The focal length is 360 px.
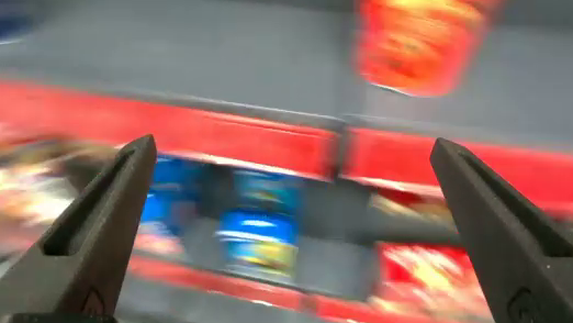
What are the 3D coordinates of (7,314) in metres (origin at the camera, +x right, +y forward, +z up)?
(-0.049, 0.061, -0.027)

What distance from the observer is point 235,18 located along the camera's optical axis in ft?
1.14

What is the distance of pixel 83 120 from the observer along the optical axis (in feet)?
0.96

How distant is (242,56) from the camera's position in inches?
12.48

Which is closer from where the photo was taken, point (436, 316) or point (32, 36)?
point (32, 36)

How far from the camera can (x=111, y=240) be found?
86 millimetres

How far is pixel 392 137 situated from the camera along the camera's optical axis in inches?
10.24

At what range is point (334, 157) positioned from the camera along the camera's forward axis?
0.902 ft

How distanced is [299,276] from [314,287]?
3.0 cm

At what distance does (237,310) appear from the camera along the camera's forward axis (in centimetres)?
78.4

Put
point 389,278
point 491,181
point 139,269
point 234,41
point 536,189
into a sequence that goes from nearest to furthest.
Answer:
point 491,181 → point 536,189 → point 234,41 → point 389,278 → point 139,269

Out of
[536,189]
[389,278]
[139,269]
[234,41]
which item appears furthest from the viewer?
[139,269]

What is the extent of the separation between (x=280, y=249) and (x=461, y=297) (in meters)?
0.26

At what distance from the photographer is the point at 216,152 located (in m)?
0.29

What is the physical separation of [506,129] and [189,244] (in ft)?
1.64

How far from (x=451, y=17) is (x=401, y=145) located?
0.292 feet

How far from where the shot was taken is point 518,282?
83mm

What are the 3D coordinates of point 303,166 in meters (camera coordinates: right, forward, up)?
(0.013, 0.283, -0.004)

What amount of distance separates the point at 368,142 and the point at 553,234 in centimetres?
18.2

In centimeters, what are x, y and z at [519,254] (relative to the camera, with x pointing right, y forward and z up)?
(5.2, 8.3, -2.1)

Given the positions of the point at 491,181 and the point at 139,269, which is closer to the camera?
the point at 491,181

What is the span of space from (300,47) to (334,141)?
102mm

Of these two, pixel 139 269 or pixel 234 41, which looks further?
pixel 139 269
